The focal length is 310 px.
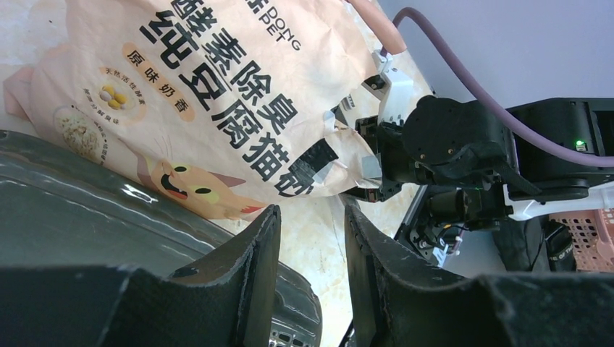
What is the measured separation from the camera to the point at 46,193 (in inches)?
7.29

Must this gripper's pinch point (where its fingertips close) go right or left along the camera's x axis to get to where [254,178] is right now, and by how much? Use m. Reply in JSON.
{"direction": "left", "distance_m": 0.041}

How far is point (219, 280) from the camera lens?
6.4 centimetres

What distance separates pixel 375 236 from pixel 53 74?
262 mm

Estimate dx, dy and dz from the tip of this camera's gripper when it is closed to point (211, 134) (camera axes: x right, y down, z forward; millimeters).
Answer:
(-67, -46, 59)

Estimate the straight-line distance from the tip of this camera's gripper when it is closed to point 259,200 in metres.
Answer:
0.097

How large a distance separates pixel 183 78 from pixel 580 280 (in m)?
0.204

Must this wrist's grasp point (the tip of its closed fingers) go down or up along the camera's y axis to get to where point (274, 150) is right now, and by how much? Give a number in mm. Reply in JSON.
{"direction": "up", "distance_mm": 36}

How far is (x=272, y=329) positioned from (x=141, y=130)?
0.204m

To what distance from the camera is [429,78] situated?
73.5 centimetres

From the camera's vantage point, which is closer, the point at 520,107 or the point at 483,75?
the point at 520,107

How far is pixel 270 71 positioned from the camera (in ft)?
0.689

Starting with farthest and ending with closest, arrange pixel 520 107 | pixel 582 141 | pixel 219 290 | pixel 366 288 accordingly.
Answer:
pixel 520 107
pixel 582 141
pixel 366 288
pixel 219 290

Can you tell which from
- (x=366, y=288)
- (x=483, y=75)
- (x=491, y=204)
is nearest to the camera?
(x=366, y=288)

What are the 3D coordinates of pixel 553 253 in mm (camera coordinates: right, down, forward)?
(579, 192, 741)

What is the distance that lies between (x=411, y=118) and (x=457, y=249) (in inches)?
18.37

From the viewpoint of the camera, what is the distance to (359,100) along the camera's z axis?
0.540 m

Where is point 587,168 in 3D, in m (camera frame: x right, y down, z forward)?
(0.211, -0.004, 0.237)

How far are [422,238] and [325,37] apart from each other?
1.448ft

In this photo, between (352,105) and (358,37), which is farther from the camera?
(352,105)

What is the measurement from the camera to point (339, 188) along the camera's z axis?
28.5cm

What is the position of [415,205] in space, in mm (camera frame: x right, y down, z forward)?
(192, 59, 577)

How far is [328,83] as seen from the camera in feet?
0.752

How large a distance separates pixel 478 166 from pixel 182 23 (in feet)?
0.811

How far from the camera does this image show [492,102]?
0.231 metres

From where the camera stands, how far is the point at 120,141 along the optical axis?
9.14 inches

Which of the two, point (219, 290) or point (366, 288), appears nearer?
point (219, 290)
